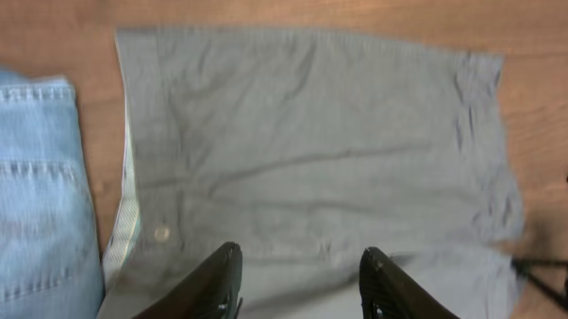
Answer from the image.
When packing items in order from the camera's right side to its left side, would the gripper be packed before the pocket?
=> yes
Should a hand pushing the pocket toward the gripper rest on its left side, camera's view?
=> yes
